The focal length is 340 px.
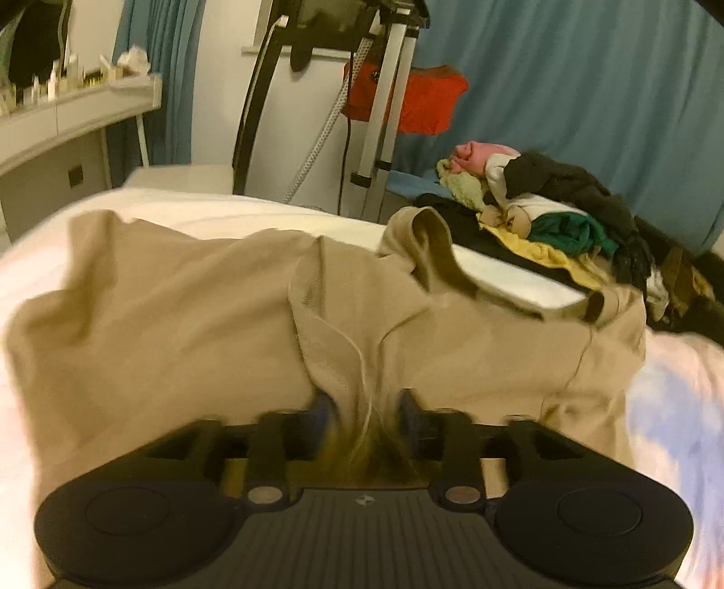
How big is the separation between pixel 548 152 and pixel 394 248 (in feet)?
4.020

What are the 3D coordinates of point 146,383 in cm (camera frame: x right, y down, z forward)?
(-10.3, 3.2, 13.4)

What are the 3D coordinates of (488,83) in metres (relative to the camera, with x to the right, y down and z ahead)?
(0.443, -0.823, 0.936)

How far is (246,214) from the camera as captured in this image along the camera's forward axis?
11.15 inches

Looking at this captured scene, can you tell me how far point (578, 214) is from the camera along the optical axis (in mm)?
755

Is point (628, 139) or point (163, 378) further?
point (628, 139)

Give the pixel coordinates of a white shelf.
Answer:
(68, 118)

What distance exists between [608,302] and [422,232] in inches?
5.95

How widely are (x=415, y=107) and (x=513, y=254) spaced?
47.0cm

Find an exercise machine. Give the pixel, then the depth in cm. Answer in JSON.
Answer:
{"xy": [383, 95], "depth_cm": 61.9}

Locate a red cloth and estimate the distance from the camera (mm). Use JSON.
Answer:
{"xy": [420, 104], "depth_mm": 761}

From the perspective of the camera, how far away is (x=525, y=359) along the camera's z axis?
170mm

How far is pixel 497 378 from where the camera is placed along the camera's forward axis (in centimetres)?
15.9

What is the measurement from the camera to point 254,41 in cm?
99.5

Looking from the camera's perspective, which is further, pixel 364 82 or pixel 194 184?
pixel 194 184

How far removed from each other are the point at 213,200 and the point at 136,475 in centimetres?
29.2

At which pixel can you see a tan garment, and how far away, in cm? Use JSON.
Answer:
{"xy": [190, 326], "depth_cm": 15.2}

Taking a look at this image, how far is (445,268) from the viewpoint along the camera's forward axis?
21.2cm

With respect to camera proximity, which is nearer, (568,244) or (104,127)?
(568,244)

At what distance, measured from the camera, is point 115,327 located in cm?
14.8

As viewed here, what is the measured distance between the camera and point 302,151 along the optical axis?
4.158 ft
